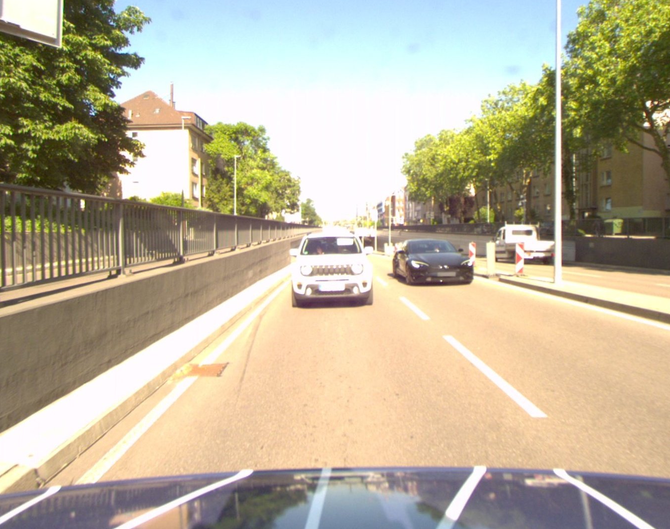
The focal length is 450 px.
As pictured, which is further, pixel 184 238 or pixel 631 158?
pixel 631 158

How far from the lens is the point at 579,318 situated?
857cm

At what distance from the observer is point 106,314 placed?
4.85 m

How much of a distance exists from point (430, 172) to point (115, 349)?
75679 millimetres

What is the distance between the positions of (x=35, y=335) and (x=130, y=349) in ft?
6.03

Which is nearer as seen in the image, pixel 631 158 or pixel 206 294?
pixel 206 294

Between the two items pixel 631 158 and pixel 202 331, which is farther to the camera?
pixel 631 158

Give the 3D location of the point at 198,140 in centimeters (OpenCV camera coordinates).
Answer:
(-1652, -1488, 5314)

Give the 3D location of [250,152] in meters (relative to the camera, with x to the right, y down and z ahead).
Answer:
(-10.56, -13.71, 54.21)

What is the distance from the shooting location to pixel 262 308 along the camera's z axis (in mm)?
10893

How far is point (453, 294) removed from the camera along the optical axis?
12.6 metres

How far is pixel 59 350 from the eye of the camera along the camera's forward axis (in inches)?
157

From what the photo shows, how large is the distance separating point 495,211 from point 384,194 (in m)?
36.7

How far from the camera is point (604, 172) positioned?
4709cm

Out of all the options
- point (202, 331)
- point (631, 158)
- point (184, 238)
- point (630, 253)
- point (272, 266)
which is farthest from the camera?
point (631, 158)

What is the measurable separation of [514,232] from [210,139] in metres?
42.9

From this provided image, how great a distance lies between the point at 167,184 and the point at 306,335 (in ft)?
156

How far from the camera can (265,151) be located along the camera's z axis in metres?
57.7

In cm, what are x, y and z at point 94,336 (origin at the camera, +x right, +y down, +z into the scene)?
(-246, 72, 459)

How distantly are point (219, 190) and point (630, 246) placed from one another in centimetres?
4452

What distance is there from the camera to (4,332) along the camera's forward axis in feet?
11.3

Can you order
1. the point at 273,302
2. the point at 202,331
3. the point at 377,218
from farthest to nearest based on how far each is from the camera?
the point at 377,218, the point at 273,302, the point at 202,331

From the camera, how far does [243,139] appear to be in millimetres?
54339
